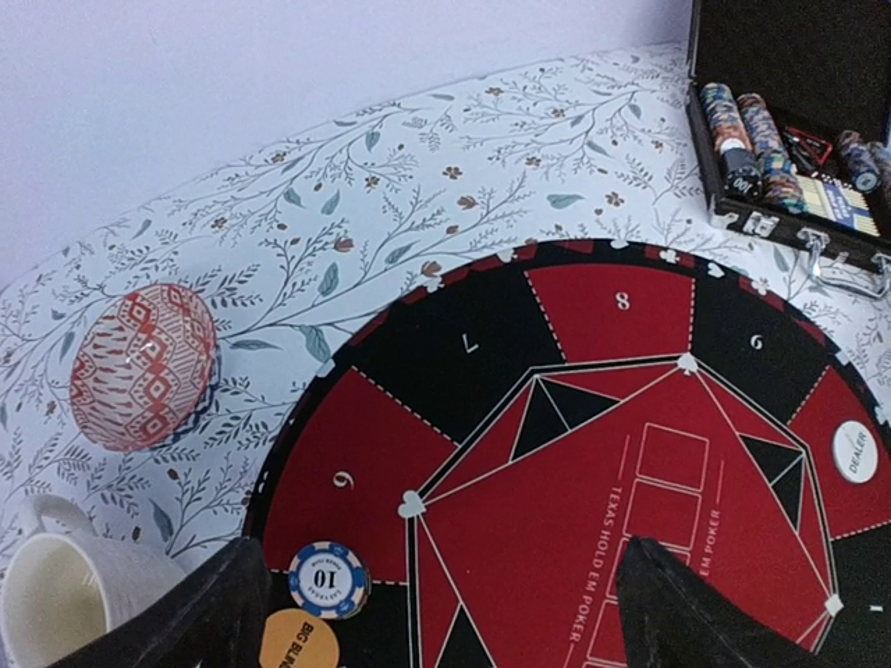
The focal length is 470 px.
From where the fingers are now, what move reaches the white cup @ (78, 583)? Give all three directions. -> Left: 228 mm, down: 146 mm, forward: 55 mm
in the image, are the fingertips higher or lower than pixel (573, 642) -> Higher
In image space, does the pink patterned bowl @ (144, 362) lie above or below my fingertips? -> Above
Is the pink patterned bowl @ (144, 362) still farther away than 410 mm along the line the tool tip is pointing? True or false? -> False
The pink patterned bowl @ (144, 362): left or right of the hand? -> Left
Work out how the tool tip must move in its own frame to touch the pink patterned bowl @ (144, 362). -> Left: 216 mm, down: 63 mm, forward: 195 mm
